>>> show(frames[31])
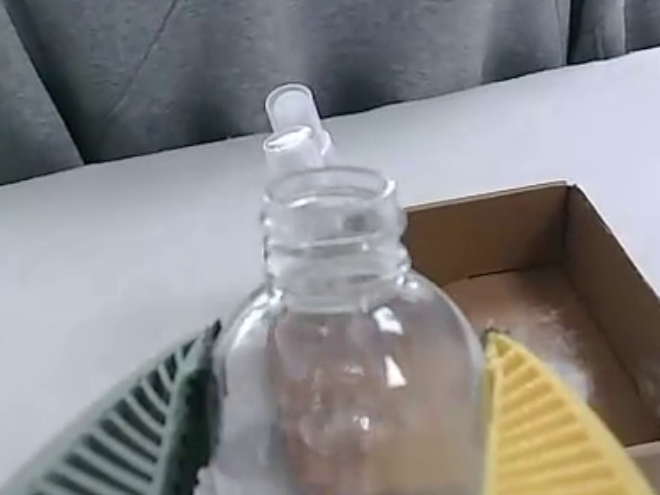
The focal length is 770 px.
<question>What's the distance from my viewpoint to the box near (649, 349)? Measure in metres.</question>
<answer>0.339 m</answer>
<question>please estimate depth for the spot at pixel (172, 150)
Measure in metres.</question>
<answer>0.570 m</answer>
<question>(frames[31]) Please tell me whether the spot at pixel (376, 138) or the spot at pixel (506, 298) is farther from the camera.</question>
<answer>the spot at pixel (376, 138)</answer>
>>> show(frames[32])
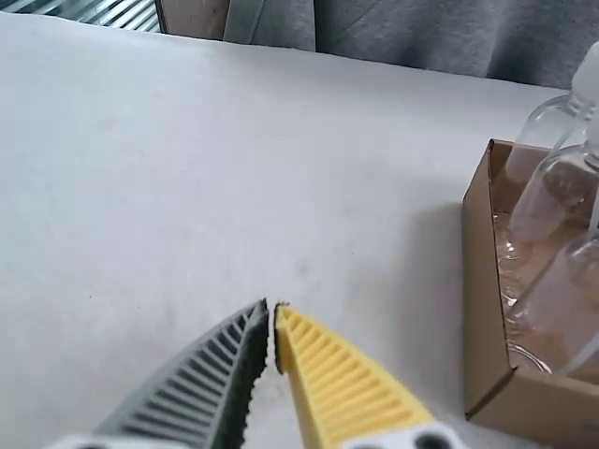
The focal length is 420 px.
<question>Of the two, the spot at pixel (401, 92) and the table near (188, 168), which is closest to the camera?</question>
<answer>the table near (188, 168)</answer>
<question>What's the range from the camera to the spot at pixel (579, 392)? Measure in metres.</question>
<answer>0.170 m</answer>
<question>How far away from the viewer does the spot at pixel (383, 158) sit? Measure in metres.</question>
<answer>0.328 m</answer>
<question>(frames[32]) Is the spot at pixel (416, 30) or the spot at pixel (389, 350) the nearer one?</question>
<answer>the spot at pixel (389, 350)</answer>
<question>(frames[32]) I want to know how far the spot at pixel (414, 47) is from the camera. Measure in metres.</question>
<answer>0.435 m</answer>
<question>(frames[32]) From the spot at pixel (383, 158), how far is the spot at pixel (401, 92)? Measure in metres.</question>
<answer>0.104 m</answer>
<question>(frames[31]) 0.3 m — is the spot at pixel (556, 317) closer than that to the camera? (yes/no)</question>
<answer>no</answer>
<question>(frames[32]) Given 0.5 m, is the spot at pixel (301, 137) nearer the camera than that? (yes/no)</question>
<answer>yes</answer>
